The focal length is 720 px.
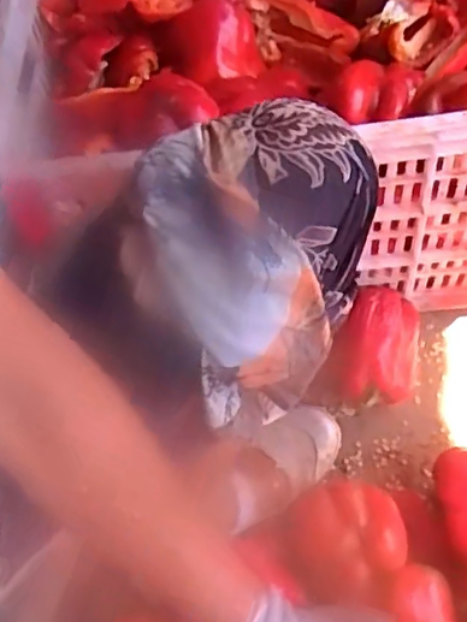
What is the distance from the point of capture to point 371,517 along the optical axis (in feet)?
2.063

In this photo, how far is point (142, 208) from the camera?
432 millimetres

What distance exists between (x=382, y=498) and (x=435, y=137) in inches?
12.69

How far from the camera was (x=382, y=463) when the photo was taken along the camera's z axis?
743mm

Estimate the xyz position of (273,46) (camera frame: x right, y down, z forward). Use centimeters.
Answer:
(4.2, -27.9, 74.7)

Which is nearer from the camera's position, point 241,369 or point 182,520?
point 182,520

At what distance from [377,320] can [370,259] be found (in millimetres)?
63

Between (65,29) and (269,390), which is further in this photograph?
(65,29)

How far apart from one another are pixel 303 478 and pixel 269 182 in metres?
0.372

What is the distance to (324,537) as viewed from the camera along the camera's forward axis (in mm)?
621

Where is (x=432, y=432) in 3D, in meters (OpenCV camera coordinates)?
(0.205, 0.125, 0.735)

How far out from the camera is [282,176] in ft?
1.380

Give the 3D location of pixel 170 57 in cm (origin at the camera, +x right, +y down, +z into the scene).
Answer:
(-6.3, -25.6, 72.1)

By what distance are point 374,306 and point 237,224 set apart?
1.153ft

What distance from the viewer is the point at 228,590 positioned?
0.412m

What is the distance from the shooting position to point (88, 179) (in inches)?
21.83

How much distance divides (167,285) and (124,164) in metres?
0.159

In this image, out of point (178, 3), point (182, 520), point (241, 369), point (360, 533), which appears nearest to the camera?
point (182, 520)

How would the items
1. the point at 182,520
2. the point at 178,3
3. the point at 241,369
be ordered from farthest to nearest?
the point at 178,3, the point at 241,369, the point at 182,520

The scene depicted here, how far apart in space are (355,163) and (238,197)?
0.246 feet

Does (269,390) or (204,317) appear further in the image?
(269,390)

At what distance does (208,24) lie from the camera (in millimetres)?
688

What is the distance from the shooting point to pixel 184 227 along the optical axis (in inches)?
16.52
